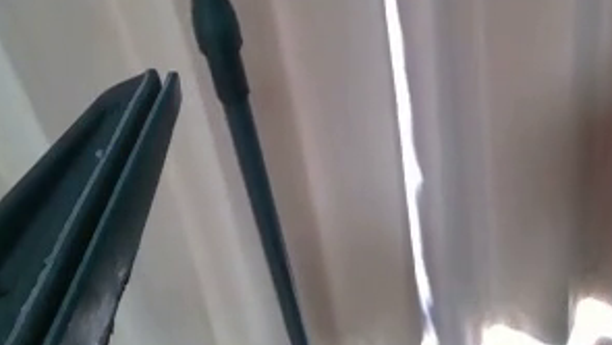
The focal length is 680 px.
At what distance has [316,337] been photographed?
1078 millimetres

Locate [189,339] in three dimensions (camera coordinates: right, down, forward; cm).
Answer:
(-16.8, 24.4, 105.0)

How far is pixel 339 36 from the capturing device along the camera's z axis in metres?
0.71

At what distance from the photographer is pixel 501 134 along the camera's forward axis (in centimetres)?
79.8

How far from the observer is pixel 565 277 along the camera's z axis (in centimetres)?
97.6

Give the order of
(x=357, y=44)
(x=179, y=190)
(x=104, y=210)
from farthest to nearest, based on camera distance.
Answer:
1. (x=179, y=190)
2. (x=357, y=44)
3. (x=104, y=210)

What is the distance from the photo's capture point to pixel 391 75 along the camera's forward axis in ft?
2.35

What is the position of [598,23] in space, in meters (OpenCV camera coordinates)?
(0.322, -0.164, 0.716)

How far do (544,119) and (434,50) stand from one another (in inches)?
7.89

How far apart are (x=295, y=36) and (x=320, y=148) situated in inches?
6.22

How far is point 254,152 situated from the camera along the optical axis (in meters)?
0.58

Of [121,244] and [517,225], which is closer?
[121,244]

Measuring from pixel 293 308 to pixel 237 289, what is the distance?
10.54 inches

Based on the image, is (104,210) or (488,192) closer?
(104,210)

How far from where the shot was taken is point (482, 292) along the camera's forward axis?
3.301ft

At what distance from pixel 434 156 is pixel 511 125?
0.10 m

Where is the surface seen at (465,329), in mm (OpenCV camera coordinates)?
(241, 234, 1029)

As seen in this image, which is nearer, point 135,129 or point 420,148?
point 135,129

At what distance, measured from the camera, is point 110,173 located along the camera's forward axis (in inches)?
5.16

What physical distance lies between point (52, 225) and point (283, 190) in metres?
0.75

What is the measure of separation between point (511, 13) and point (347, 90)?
0.643ft

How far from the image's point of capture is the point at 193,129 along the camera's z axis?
781 mm

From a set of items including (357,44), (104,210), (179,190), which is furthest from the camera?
(179,190)
